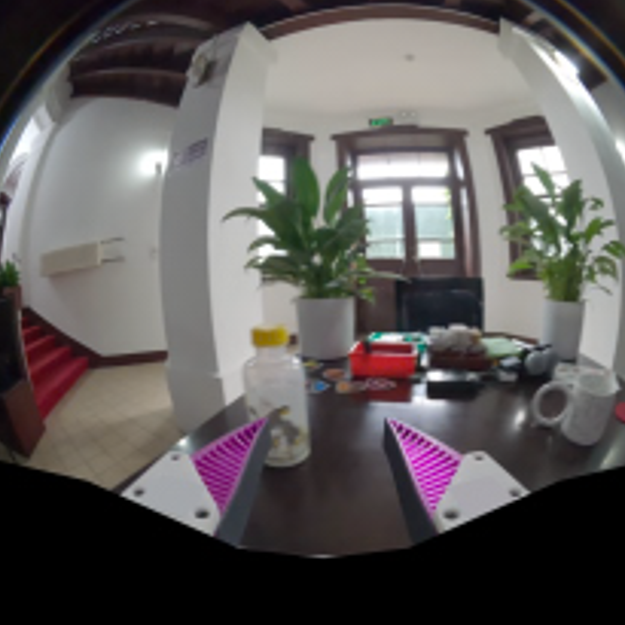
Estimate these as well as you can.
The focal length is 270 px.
How far off is the spot at (117, 199) from the red tray seen at (379, 364)? Answer: As the crow flies, the red tray seen at (379, 364) to the spot at (117, 199) is 3.59 m.
Which of the red tray seen at (379, 364) and the spot at (285, 373) is at the front, depth-wise? Answer: Between the spot at (285, 373) and the red tray seen at (379, 364), the nearer to the camera turns out to be the spot at (285, 373).
what depth is the spot at (428, 379) at Answer: The camera depth at the spot at (428, 379) is 0.45 m.
Guess how far the spot at (117, 199) is from the lens. Answer: The camera's distance to the spot at (117, 199) comes out to 2.43 m.
Find the depth of the spot at (153, 169). Answer: The spot at (153, 169) is at a depth of 2.67 m.
